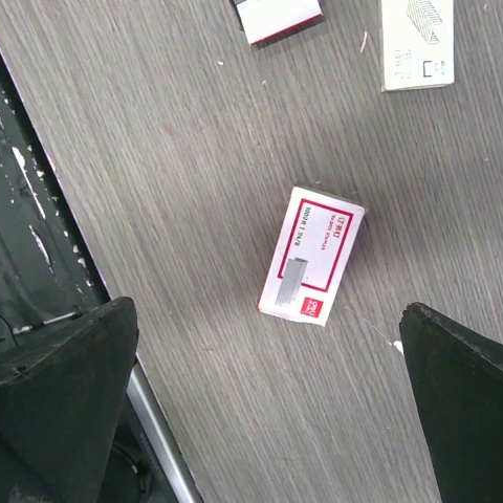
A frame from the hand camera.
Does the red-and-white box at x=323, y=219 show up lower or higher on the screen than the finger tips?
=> In the image, the red-and-white box at x=323, y=219 appears higher than the finger tips.
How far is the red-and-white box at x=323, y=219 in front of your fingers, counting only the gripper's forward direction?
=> Around 0.075 m to go.
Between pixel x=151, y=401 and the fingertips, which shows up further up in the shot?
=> In the shot, the fingertips appear further up.
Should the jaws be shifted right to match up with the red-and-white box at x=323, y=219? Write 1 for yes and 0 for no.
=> 1
